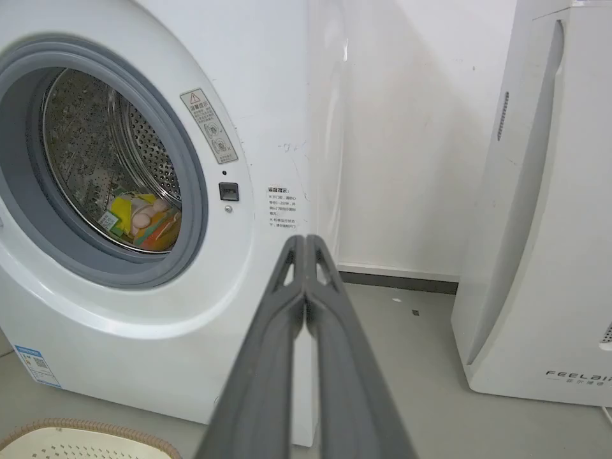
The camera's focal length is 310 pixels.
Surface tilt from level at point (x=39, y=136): 70 degrees
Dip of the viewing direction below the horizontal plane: 27 degrees
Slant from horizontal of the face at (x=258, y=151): 89 degrees
